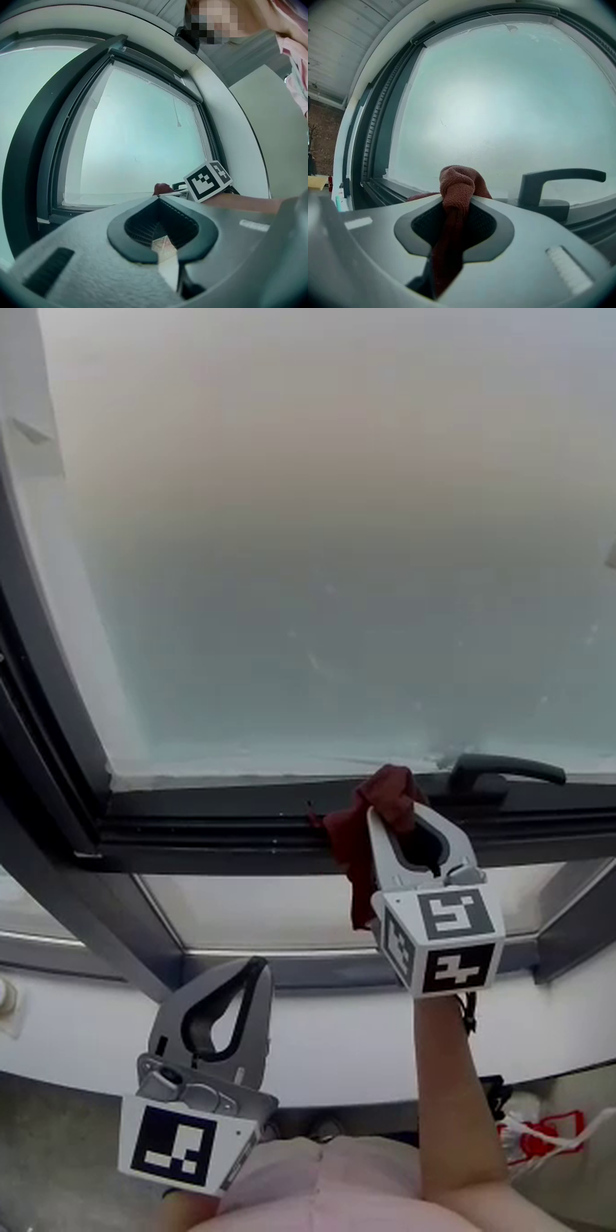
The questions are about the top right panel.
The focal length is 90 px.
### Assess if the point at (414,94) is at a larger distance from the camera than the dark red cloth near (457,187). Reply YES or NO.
YES.

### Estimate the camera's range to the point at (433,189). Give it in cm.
It's about 17.8 centimeters away.

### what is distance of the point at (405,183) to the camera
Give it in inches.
About 8.5 inches.

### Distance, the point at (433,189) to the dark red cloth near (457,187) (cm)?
Approximately 11.3 centimeters.

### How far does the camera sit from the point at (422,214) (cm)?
6.1 centimeters or so.

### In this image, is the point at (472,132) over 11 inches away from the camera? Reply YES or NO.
NO.

